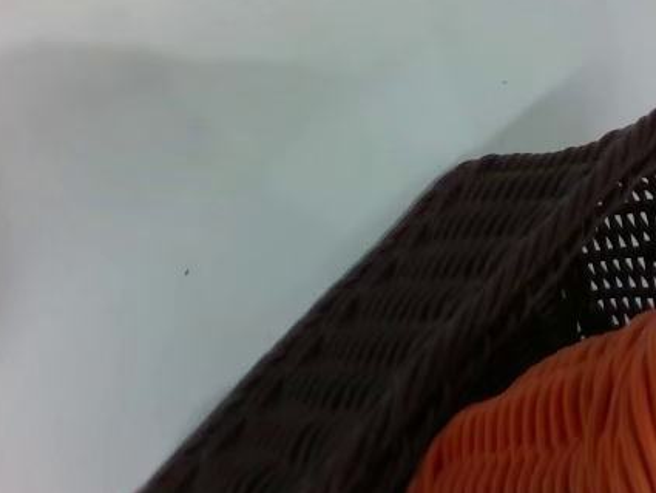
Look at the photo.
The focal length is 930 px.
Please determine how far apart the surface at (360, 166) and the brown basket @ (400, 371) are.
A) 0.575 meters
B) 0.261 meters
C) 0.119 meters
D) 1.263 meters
C
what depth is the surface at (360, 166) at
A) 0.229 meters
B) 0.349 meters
B
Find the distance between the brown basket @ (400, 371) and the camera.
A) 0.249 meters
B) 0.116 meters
A
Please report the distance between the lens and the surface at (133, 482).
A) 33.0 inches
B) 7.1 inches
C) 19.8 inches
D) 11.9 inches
D
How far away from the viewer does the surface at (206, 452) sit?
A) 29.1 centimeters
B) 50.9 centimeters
A
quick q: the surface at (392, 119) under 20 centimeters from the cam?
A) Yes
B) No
B
